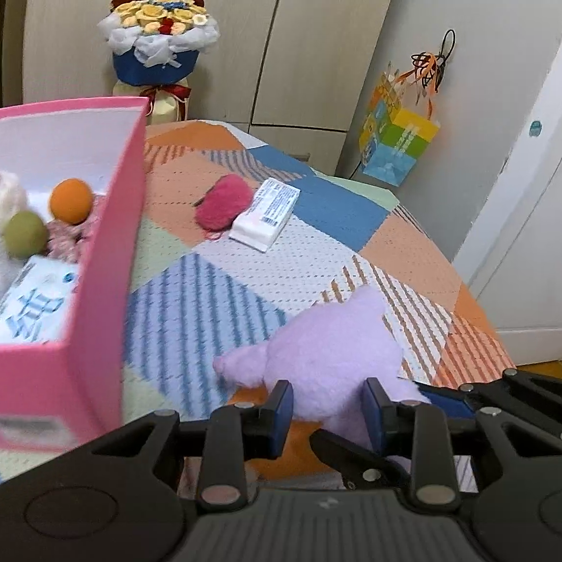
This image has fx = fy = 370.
Operator: Where along the depth axis is the pink fluffy ball at (220, 209), counting from the camera?
[A] 59 centimetres [B] 33 centimetres
Robot: B
Operator: Is the pink box at (91, 314) or the white tissue pack at (268, 213) the nearer one?
[A] the pink box [B] the white tissue pack
Robot: A
Operator: How far from the green ball at (25, 235) is the orange ball at (71, 200)?
[A] 5 centimetres [B] 9 centimetres
Robot: A
Operator: Let me check the distance from the lilac plush toy at (322, 358) to the pink fluffy ball at (220, 209).
[A] 87 centimetres [B] 22 centimetres [C] 43 centimetres [D] 173 centimetres
Robot: B
